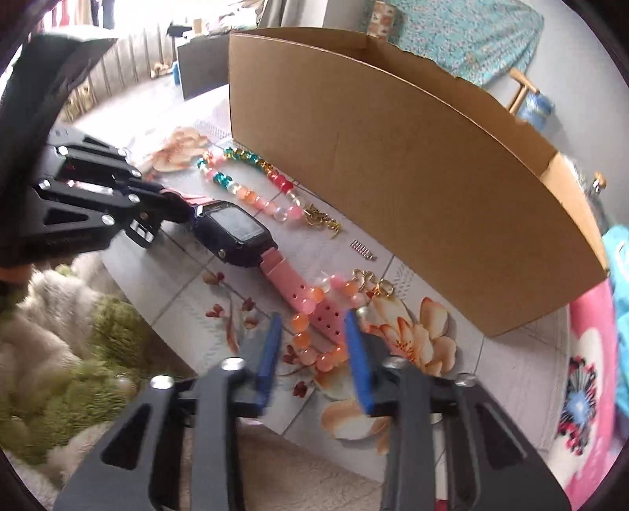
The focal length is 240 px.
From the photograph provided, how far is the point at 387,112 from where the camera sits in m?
0.117

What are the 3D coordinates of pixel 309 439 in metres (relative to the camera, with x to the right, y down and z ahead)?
(-0.002, 0.118, 0.128)

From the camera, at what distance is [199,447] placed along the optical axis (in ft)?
0.141

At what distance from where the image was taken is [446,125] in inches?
3.81

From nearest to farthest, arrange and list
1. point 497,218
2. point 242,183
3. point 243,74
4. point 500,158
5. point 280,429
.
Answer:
point 500,158 → point 497,218 → point 280,429 → point 243,74 → point 242,183

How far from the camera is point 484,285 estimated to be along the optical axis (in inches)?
5.69

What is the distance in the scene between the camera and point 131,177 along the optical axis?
0.420ft

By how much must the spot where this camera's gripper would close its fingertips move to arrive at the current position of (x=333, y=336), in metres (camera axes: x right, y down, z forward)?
(0.013, 0.015, 0.030)

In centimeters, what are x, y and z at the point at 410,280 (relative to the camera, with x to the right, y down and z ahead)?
(8.2, 1.7, 19.4)

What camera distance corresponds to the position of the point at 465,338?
170 millimetres

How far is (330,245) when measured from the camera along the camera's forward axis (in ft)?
0.661

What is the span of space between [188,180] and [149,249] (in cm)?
8.6

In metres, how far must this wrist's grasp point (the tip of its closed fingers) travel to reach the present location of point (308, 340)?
0.033

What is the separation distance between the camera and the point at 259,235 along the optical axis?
6.20 inches

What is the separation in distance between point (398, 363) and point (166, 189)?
0.629 feet

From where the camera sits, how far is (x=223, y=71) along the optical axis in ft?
3.745

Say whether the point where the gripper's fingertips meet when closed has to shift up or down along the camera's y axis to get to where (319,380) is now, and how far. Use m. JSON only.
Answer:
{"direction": "down", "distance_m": 0.043}

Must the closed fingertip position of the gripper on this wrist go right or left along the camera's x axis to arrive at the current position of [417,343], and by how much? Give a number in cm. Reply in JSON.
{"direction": "right", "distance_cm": 7.8}

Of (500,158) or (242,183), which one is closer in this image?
(500,158)

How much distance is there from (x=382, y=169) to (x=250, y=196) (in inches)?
4.64

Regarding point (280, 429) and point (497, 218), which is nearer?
point (497, 218)

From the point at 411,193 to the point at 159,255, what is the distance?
0.201 m

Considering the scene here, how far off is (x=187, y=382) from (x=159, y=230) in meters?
0.165

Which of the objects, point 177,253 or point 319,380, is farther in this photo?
point 177,253

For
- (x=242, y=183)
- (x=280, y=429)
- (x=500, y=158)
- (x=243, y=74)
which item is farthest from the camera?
(x=242, y=183)

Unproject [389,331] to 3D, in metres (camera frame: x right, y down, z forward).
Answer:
(0.056, 0.052, 0.166)

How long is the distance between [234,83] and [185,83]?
58.12 inches
